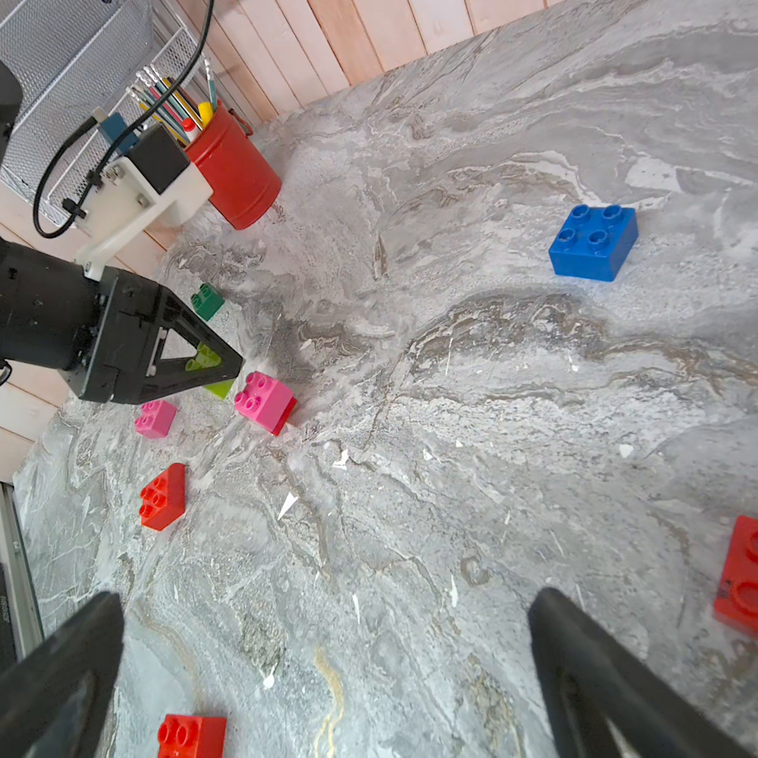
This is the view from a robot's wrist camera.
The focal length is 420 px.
- If a spotlight sweeping sideways lit the blue brick near column 595, row 238 first and then the pink brick near column 267, row 398, which way was it moving, left or right? Answer in JSON.
- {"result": "left"}
- If the image were wrongly displayed as its mirror image, which way would one look from the blue brick near column 595, row 238 to find the pink brick near column 267, row 398, left or right? Answer in JSON.
- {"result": "right"}
